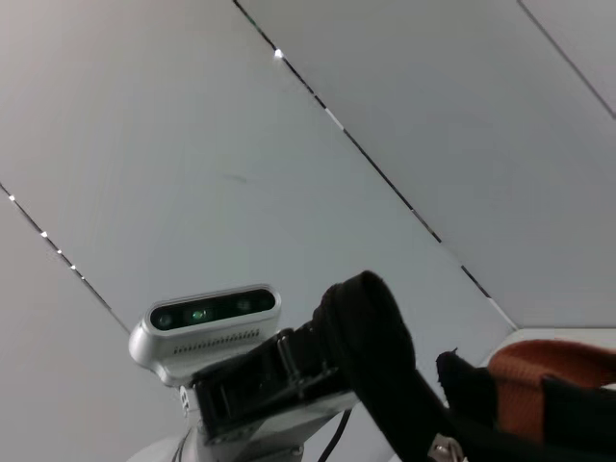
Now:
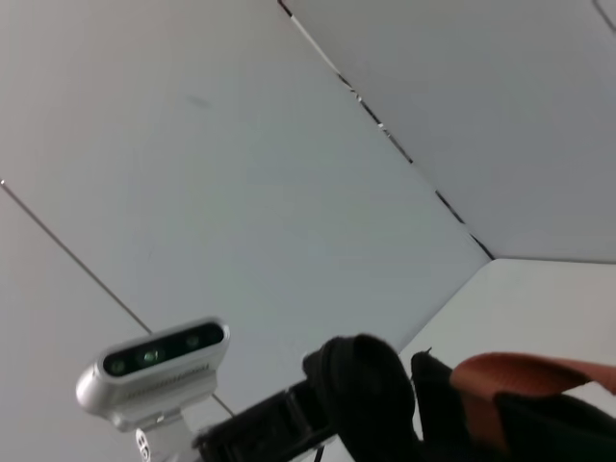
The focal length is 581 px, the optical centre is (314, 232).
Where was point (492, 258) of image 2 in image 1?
[516, 328]
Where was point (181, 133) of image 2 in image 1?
[221, 205]
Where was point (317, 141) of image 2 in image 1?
[345, 214]
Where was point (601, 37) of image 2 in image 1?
[597, 113]
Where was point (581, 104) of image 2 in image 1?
[586, 174]
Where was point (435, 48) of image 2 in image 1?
[452, 128]
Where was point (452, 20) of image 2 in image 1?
[466, 103]
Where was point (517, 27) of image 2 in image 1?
[523, 107]
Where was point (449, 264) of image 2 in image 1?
[473, 332]
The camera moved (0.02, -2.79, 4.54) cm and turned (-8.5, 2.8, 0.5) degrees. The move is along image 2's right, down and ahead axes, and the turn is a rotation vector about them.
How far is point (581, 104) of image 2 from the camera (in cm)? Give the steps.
Same point in image 1: (586, 174)
Lens distortion: small
Without the rotation = (586, 174) rotated by (8.5, -2.8, -0.5) degrees = (558, 85)
Disparity in x = 558 - 581 = -23 px
Pixels from centre = 558 - 314 = 244 px
Depth = (focal length · move right - pixels from centre · move ahead) / disparity = (581 · 0.02 - 244 · 4.54) / (-23) = (11.62 - 1107.76) / (-23) = -1096.14 / (-23) = 47.7 cm
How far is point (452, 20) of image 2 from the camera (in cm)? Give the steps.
Same point in image 1: (466, 103)
Lens distortion: small
Without the rotation = (466, 103) rotated by (8.5, -2.8, -0.5) degrees = (441, 10)
Disparity in x = 441 - 452 = -11 px
Pixels from centre = 441 - 314 = 127 px
Depth = (focal length · move right - pixels from centre · move ahead) / disparity = (581 · 0.02 - 127 · 4.54) / (-11) = (11.62 - 576.58) / (-11) = -564.96 / (-11) = 51.4 cm
